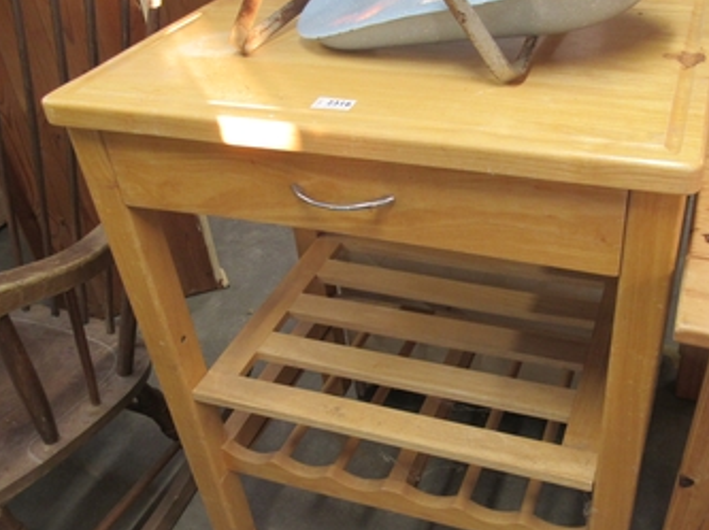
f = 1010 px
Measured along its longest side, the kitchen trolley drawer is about fifty-one centimetres.
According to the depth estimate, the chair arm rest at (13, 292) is one hundred nine centimetres from the camera.
